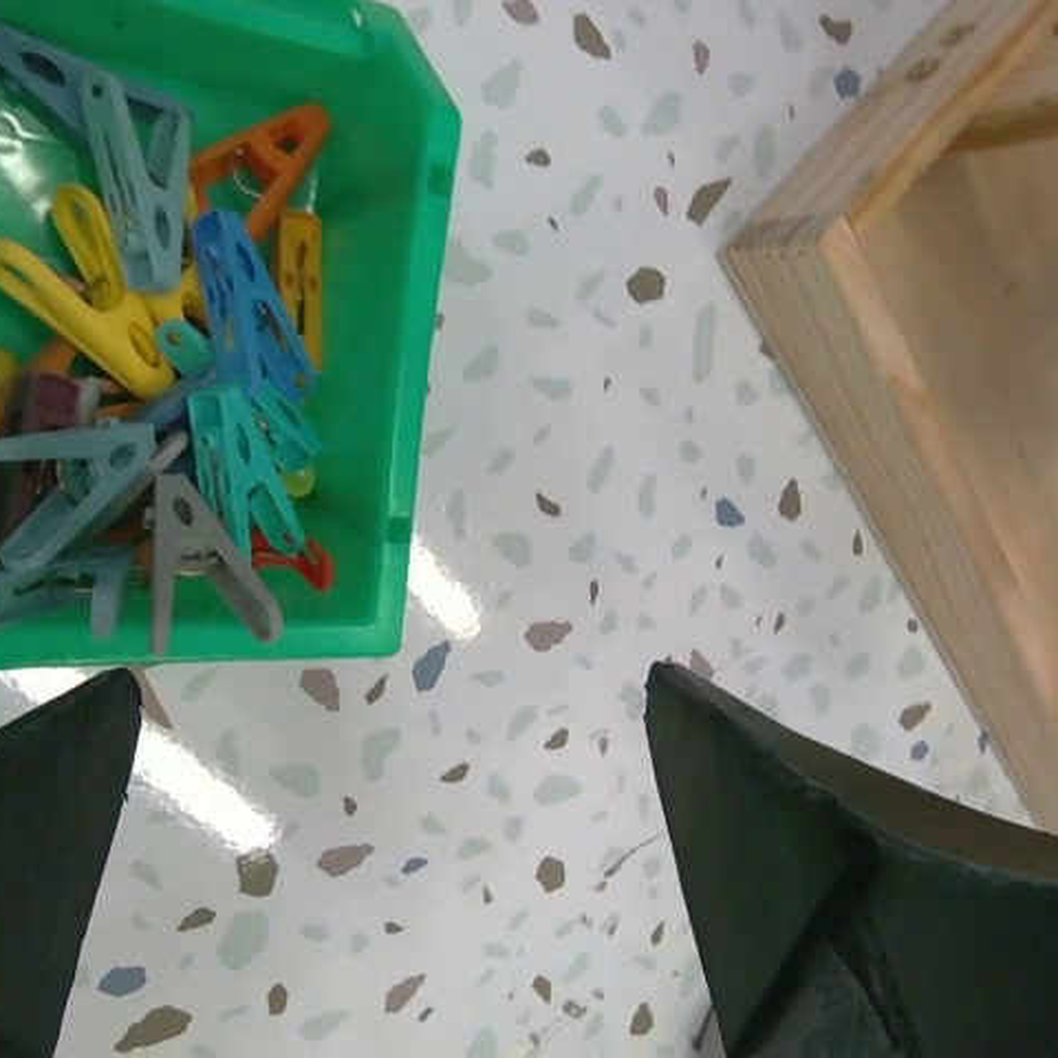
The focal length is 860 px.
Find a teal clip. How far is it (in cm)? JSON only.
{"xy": [146, 192], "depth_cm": 22.0}
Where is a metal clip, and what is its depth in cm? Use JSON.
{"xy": [9, 596], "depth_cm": 19.4}
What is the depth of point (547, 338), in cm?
32.6
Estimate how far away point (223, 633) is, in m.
0.21
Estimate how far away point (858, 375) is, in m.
0.35
